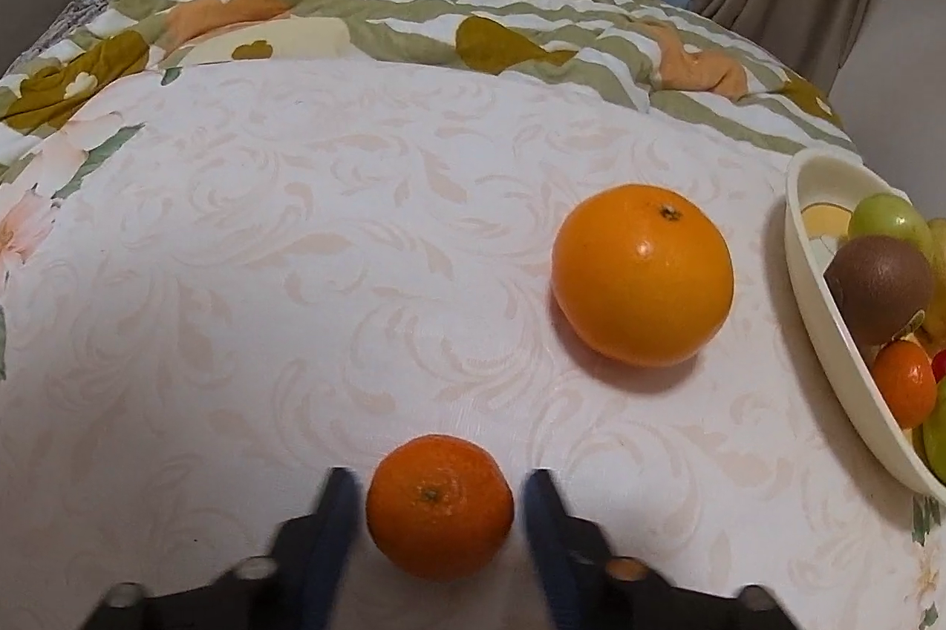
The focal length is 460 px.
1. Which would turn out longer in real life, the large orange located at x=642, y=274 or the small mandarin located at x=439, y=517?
large orange
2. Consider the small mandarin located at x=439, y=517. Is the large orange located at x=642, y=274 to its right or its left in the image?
right
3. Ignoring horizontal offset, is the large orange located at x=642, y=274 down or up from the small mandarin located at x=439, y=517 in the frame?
up
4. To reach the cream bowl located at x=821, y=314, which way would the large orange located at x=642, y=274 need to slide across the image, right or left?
right
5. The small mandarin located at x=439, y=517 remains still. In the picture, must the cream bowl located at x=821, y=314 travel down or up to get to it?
down
